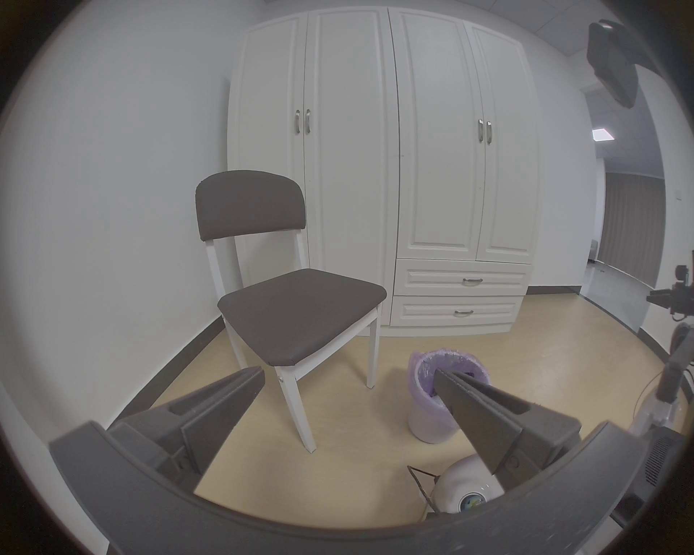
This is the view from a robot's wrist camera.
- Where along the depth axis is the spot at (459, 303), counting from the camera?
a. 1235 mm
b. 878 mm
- b
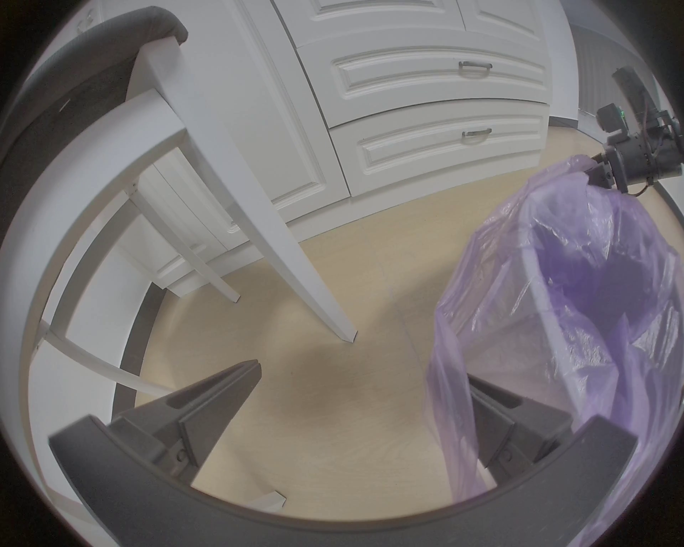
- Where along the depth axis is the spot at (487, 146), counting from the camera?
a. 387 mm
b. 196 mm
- a
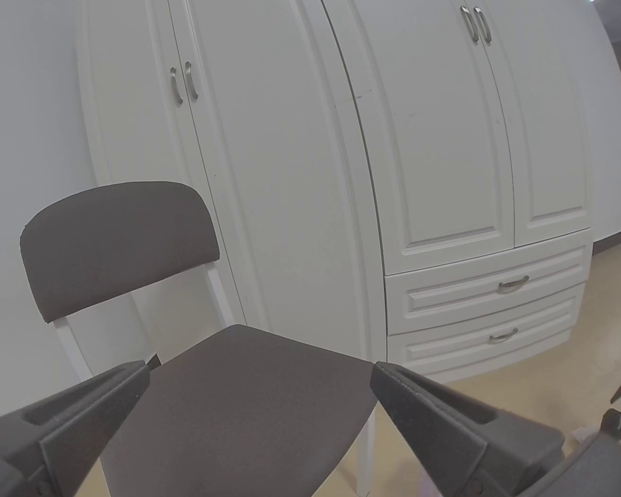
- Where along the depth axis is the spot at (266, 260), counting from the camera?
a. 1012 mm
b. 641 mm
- b
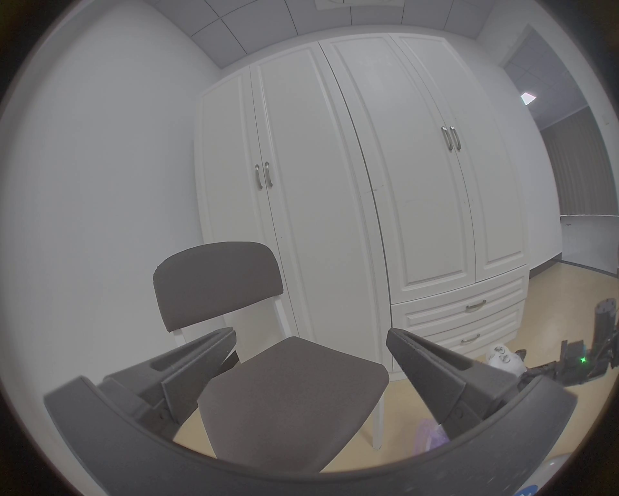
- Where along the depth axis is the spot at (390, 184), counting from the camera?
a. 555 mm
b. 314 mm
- a
